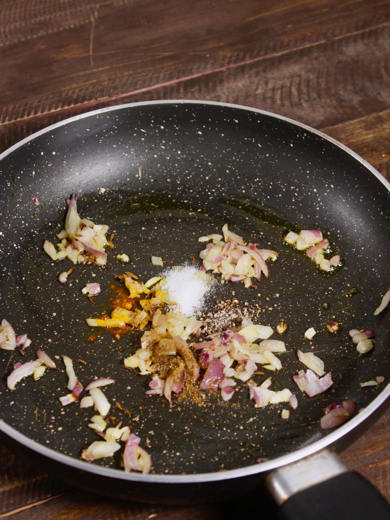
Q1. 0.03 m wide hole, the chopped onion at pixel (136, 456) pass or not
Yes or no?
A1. Yes.

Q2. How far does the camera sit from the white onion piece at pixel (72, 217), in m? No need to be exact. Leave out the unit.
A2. 0.47

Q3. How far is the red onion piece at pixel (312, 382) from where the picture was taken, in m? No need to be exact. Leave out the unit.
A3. 0.41

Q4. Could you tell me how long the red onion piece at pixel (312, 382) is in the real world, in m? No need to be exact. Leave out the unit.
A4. 0.02

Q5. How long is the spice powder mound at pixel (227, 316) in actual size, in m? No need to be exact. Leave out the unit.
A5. 0.03

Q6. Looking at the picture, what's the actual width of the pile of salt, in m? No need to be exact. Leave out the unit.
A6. 0.03

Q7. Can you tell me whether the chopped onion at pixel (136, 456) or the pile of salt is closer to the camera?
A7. chopped onion

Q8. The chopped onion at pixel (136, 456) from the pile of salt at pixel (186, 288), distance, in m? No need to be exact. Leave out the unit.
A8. 0.11

